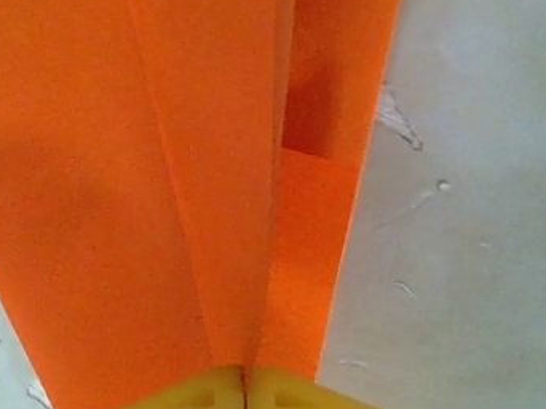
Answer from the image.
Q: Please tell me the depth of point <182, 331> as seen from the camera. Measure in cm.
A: ~11.5 centimeters
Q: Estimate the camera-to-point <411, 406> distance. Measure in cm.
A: ~10.4 centimeters
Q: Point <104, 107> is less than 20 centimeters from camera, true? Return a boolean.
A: True
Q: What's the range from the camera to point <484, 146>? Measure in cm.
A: ~10.0 centimeters
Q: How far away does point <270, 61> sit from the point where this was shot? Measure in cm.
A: ~10.3 centimeters
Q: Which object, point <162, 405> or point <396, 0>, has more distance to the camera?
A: Point <396, 0>
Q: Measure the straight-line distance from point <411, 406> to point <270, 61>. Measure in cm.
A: ~6.0 centimeters
